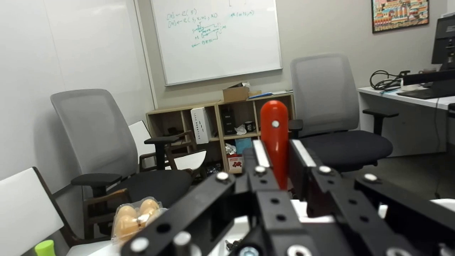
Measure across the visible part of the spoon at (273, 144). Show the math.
True size: about 1.5 cm
Opposite edges: (264, 145), (288, 144)
Size in the image = sqrt((288 - 264)^2 + (145 - 144)^2) = 24 px
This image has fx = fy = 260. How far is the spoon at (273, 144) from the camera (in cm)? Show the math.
Depth = focal length * true size / size in the image = 260 * 1.5 / 24 = 16.2 cm
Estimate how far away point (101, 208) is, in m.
1.279
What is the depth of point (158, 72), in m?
3.103
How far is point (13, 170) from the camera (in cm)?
121.0
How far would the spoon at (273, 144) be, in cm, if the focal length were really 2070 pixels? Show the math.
Depth = focal length * true size / size in the image = 2070 * 1.5 / 24 = 129.4 cm
